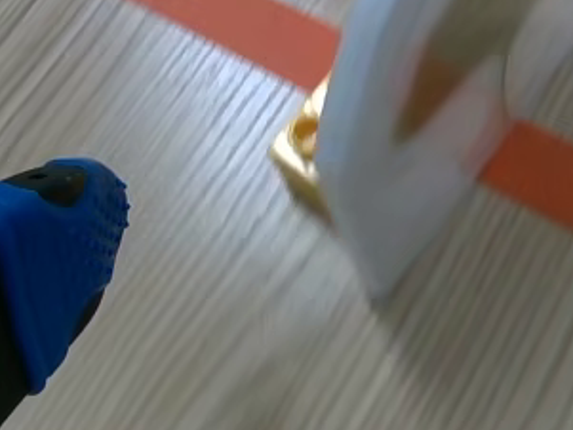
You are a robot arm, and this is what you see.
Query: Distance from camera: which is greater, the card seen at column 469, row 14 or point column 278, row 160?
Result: Point column 278, row 160.
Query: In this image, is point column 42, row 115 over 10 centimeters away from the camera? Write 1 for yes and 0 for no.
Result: 1
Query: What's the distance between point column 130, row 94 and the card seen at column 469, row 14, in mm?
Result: 113 millimeters.
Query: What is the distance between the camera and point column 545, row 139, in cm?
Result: 17.4 centimeters.
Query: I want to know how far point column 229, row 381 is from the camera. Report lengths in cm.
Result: 17.2 centimeters.
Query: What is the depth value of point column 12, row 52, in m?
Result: 0.209 meters.
